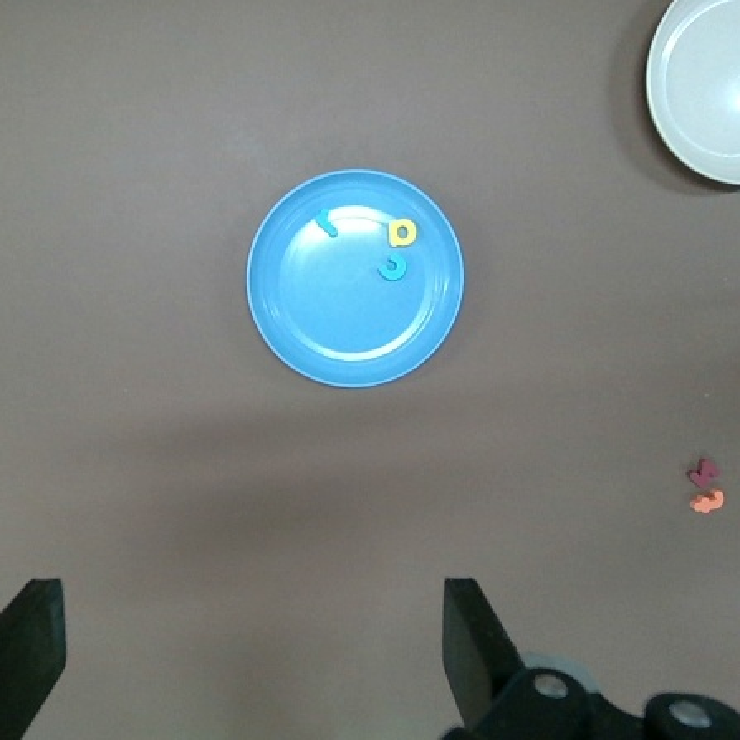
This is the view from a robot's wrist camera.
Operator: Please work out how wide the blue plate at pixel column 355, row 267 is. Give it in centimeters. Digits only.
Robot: 19.7
